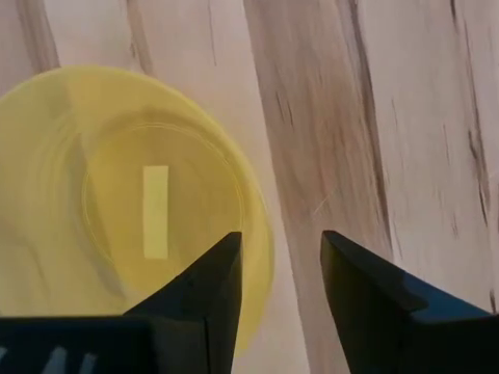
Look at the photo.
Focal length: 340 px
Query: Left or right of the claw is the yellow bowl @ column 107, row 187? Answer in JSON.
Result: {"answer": "left"}
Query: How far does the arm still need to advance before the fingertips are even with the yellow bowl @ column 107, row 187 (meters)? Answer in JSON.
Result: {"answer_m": 0.053}
